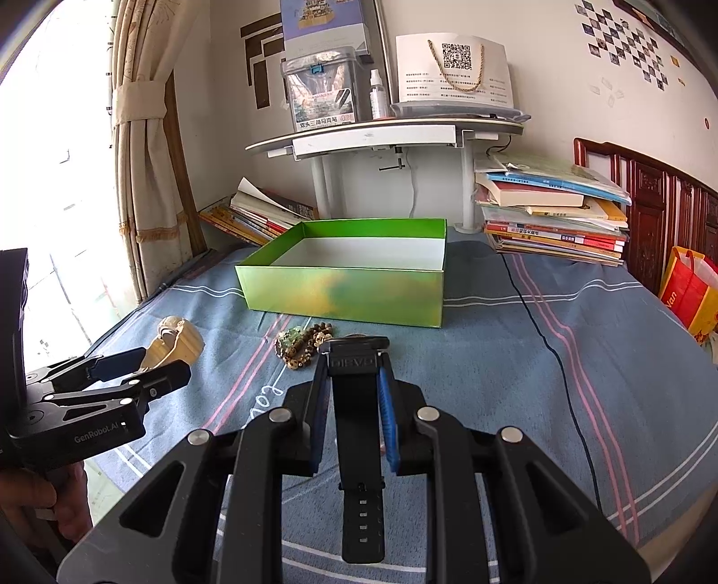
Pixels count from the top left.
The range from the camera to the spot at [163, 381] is 135 mm.
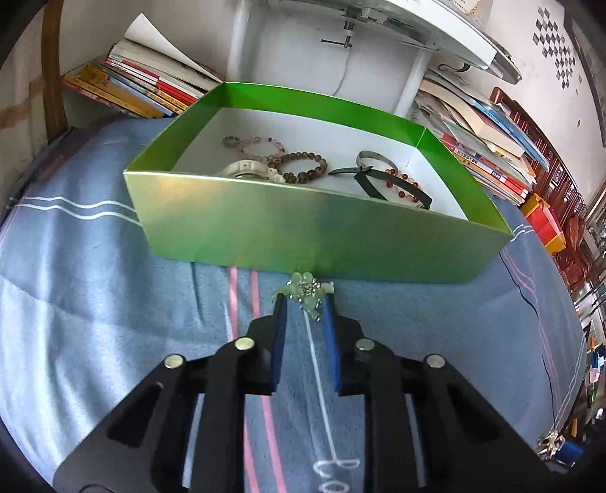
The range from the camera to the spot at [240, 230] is 123 mm.
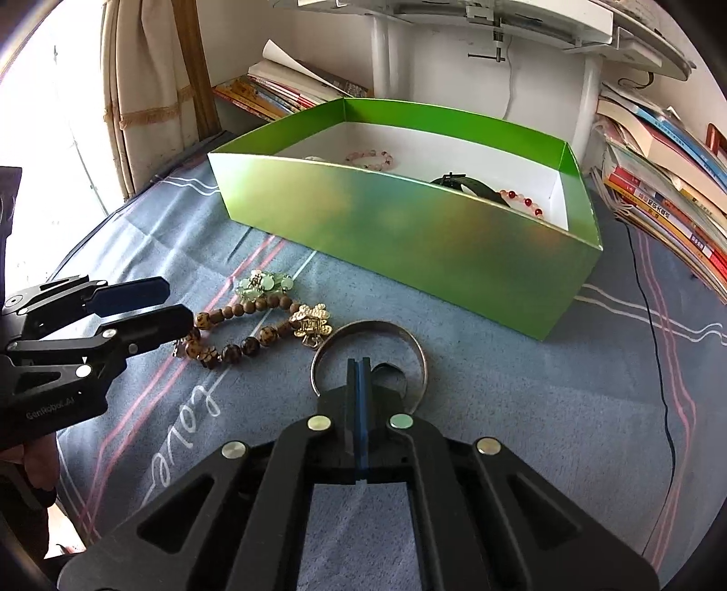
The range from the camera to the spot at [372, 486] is 102 mm.
